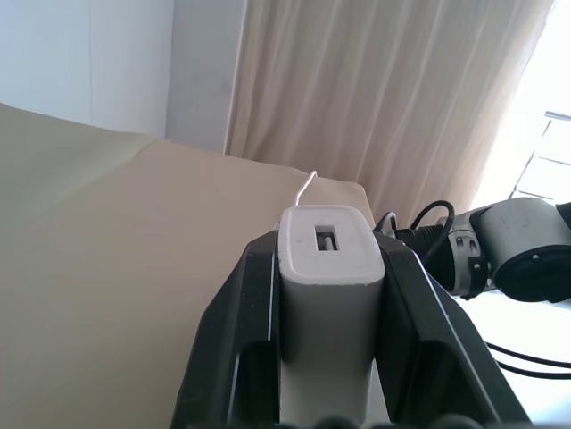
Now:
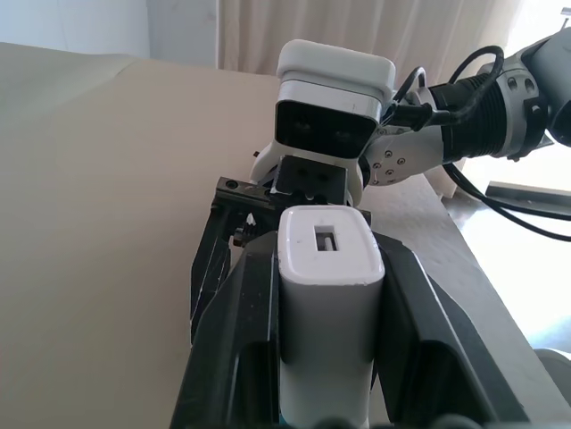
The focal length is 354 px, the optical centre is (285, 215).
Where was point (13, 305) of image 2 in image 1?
[25, 407]
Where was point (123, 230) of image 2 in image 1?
[125, 334]
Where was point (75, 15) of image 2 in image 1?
[105, 91]
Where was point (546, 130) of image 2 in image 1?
[488, 279]
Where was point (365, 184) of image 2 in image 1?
hidden
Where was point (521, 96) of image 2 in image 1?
[466, 253]
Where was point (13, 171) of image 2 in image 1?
[37, 265]
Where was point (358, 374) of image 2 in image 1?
on the gripper
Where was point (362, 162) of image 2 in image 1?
hidden
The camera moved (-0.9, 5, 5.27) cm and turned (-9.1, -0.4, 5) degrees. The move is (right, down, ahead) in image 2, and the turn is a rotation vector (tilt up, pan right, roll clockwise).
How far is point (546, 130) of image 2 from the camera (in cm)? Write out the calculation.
Same point in image 1: (488, 279)
Lens distortion: small
With the camera's turn undone = (488, 279) rotated by (9.1, 0.4, -5) degrees = (491, 205)
Parallax in y = 205 - 130 = 75 px
Pixels from centre = 205 - 215 = -10 px
Depth = (focal length * move down - pixels from centre * move ahead) / parallax = (354 * 5 - (-10) * 5.27) / 75 = (1770 - (-52.7)) / 75 = 1822.7 / 75 = 24.3 cm
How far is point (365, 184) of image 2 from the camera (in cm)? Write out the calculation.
Same point in image 1: hidden, so can't triangulate
Depth ~ 25.2 cm
